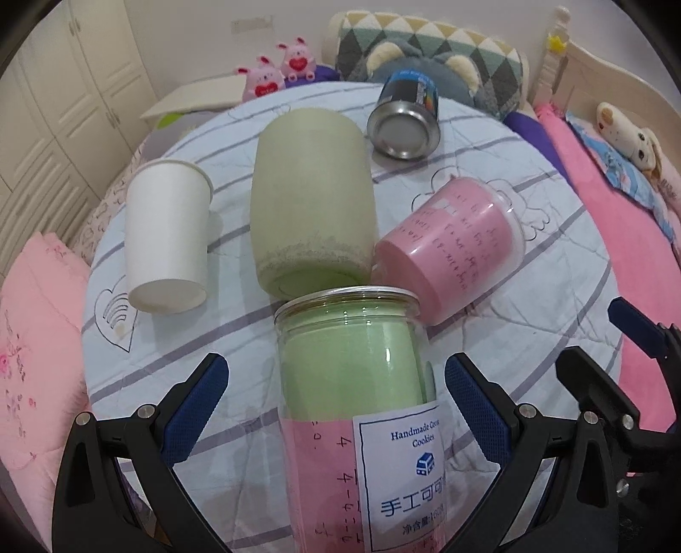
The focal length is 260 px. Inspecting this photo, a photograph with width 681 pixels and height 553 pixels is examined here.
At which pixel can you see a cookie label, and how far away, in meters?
(399,475), 0.070 meters

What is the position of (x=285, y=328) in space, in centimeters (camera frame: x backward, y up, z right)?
(-10.3, -2.0, -2.0)

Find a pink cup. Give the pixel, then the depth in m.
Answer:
(451, 247), 0.116 m

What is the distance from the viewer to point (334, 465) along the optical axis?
0.240ft

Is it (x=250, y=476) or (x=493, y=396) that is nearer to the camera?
(x=493, y=396)

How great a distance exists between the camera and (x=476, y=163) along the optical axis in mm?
223

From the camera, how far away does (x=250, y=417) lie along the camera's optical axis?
5.10 inches

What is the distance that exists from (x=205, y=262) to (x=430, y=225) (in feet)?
0.44

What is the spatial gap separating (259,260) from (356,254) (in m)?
0.05

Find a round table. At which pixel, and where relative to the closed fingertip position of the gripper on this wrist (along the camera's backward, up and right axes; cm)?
(511, 340), offset (-1.1, -0.6, 11.7)

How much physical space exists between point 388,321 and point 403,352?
0.042ft

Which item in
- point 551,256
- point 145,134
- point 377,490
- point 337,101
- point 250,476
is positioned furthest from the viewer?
point 145,134

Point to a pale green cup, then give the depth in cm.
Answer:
(311, 204), 12.3 cm

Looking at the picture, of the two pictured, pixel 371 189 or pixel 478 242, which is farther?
pixel 371 189

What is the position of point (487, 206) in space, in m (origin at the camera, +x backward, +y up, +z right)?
(-0.120, 0.039, 0.082)

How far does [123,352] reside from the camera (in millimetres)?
145

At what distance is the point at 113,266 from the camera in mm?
181

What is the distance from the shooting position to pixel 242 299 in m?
0.16

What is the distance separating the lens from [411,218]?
13.3cm

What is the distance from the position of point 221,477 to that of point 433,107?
1.060 feet

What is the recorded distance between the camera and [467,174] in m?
0.21

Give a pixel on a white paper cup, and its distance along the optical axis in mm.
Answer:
(166,234), 130 mm
